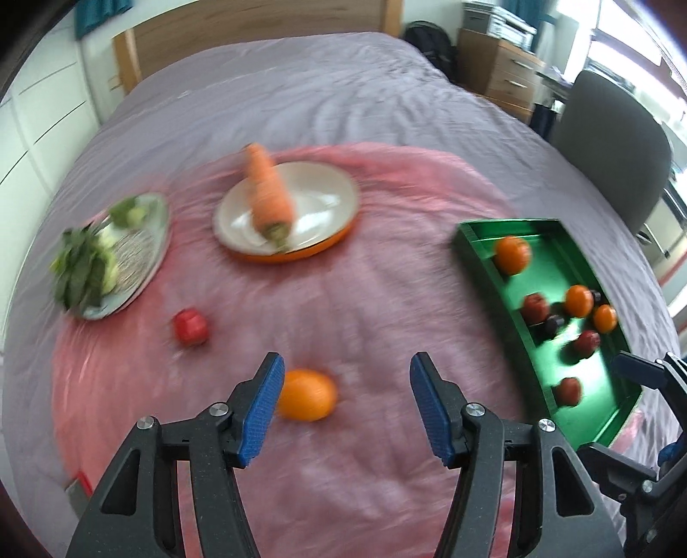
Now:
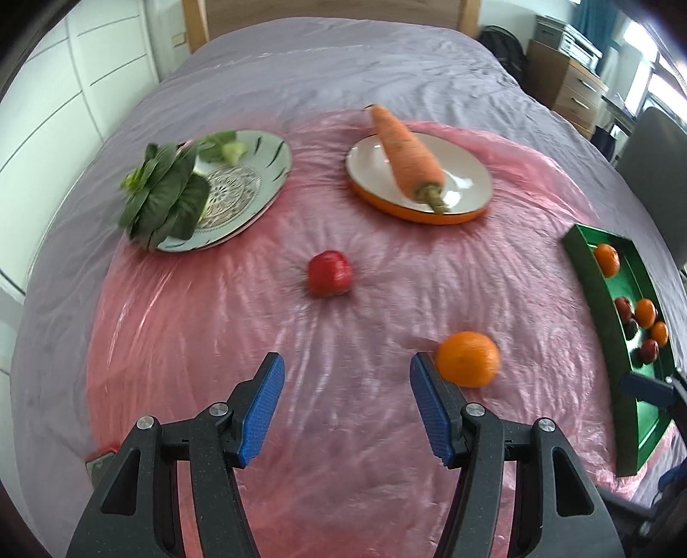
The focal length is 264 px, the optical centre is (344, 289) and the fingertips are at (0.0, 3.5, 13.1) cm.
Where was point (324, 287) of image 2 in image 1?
[185, 341]
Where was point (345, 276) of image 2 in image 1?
[200, 329]
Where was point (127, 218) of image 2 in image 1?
[59, 295]
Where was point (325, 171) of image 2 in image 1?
[202, 225]
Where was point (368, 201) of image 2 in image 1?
[229, 250]
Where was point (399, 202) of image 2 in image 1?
[249, 249]
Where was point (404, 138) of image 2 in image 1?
[258, 181]
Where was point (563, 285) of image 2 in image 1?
[442, 297]
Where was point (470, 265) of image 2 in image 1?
[314, 298]
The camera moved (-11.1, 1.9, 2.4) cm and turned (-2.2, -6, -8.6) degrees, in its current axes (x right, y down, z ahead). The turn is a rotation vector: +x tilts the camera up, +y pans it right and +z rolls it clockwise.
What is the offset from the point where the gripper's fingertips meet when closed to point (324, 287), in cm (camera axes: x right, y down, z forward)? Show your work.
Match in image 1: (185, 341)
Lens distortion: too large to triangulate
Depth: about 18.9 cm
Right of the camera = (x - centre x) * depth / focal length = (324 - 344) * 18.9 / 264 = -1.4 cm
Down from the camera = (y - centre y) * depth / focal length = (287 - 289) * 18.9 / 264 = -0.1 cm
From the fingertips = (right, down, depth) - fingertips = (-1.4, -0.1, 18.9) - (0.0, 3.5, 13.1) = (-1.4, -3.6, 5.8) cm
If I closed now, would that point be between the fingertips? no
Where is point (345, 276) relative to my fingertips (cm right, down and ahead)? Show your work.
Match in image 1: (200, 329)
Lens distortion: too large to triangulate
Depth: about 19.1 cm
Right of the camera = (x - centre x) * depth / focal length = (345 - 344) * 19.1 / 264 = 0.1 cm
Down from the camera = (y - centre y) * depth / focal length = (276 - 289) * 19.1 / 264 = -0.9 cm
From the fingertips = (right, down, depth) - fingertips = (0.1, -0.9, 19.1) - (0.0, 3.5, 13.1) = (0.1, -4.4, 6.0) cm
If I closed now, would that point be between the fingertips? no
